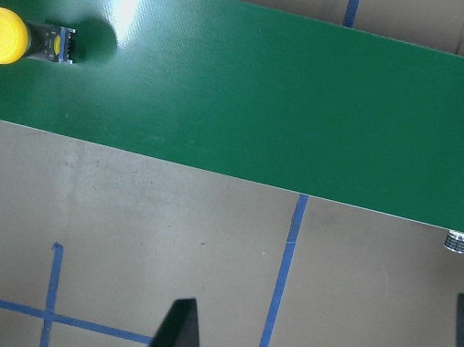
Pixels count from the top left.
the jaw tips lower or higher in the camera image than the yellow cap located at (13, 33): lower
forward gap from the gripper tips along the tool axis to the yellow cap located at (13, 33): 157 millimetres
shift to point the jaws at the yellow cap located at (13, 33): left: 212 millimetres, up: 126 millimetres
